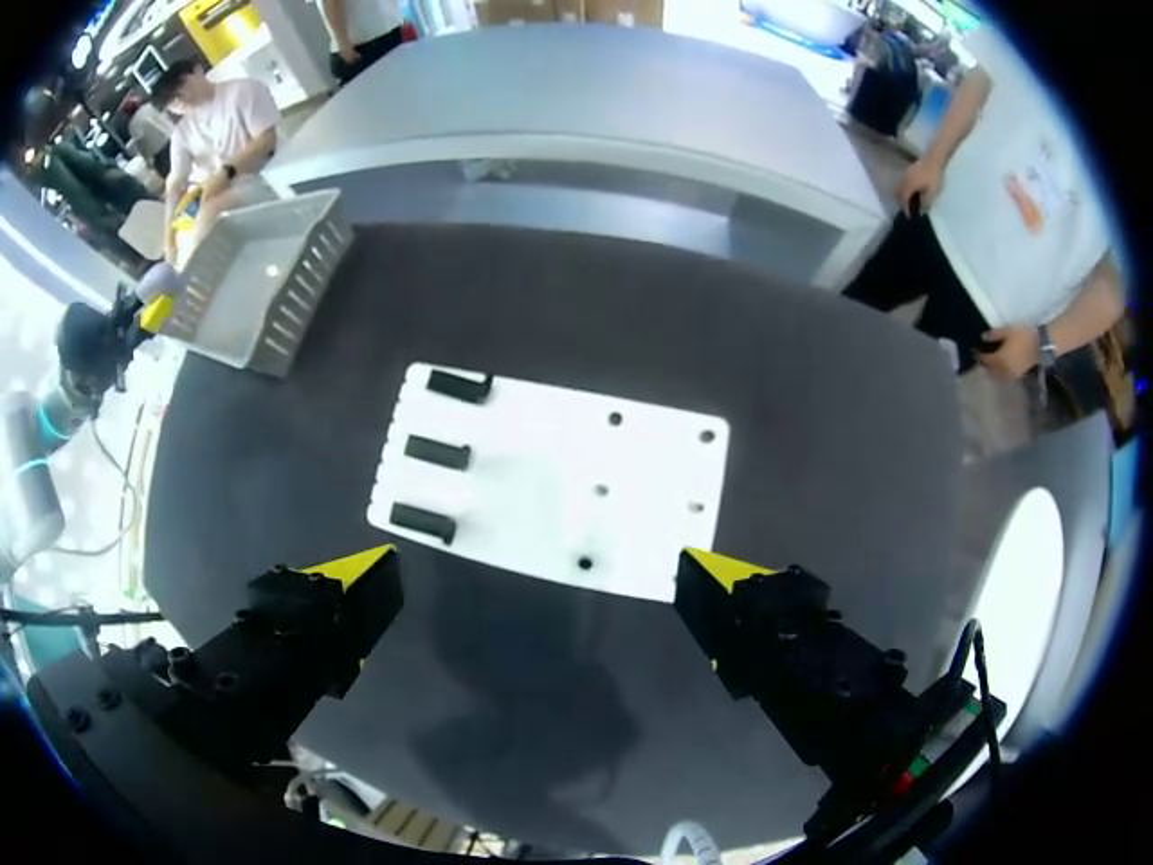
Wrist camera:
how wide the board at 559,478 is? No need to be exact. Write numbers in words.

six inches

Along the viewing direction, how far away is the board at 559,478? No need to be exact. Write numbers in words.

twelve inches

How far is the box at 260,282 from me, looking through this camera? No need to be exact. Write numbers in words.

sixteen inches

